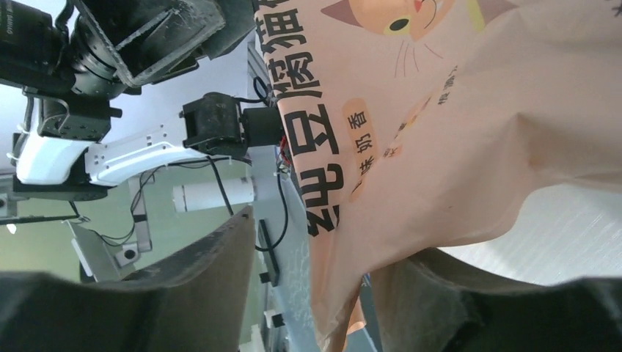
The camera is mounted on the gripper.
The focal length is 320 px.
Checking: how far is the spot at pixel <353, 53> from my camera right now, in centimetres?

Approximately 15.8 cm.

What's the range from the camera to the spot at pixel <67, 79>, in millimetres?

The spot at pixel <67, 79> sits about 268 mm away.

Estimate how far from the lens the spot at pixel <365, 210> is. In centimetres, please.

About 11.8 cm.

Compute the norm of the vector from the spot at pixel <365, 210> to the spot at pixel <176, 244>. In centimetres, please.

Just about 92.8 cm.

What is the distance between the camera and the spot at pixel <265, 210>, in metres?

About 0.793 m.

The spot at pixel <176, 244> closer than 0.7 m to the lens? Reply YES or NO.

NO

